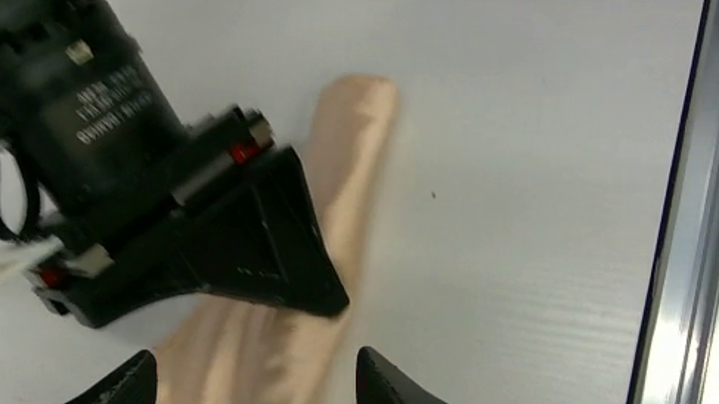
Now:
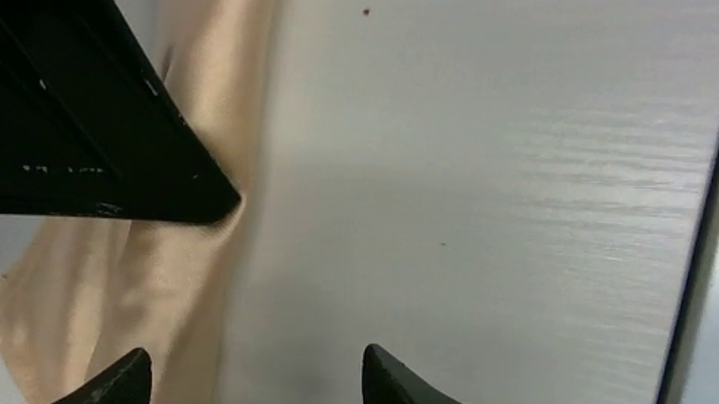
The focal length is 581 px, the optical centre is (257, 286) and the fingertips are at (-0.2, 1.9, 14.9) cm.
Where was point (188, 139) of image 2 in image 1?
[326, 262]
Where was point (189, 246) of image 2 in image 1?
[317, 330]
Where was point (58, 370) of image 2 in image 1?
out of view
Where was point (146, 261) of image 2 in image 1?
[289, 337]
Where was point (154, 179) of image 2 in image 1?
[306, 285]
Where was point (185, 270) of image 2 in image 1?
[314, 345]
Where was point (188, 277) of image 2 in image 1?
[316, 350]
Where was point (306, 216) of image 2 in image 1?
[386, 318]
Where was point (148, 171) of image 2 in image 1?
[303, 281]
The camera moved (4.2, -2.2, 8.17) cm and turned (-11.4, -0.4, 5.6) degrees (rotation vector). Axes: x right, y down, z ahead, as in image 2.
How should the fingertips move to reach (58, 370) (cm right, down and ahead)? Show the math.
In image 1: out of view, so can't triangulate
Estimated depth ≈ 20.7 cm
Right of the camera = (x - centre x) × depth / focal length = (58 - 257) × 20.7 / 581 = -7.1 cm
Down from the camera = (y - centre y) × depth / focal length = (370 - 286) × 20.7 / 581 = 3.0 cm
Offset = (right, down, depth) - fingertips = (-7.1, 3.0, 20.7) - (-0.2, 1.9, 14.9) = (-6.9, 1.1, 5.8) cm
If I closed now, would that point be between the fingertips? no
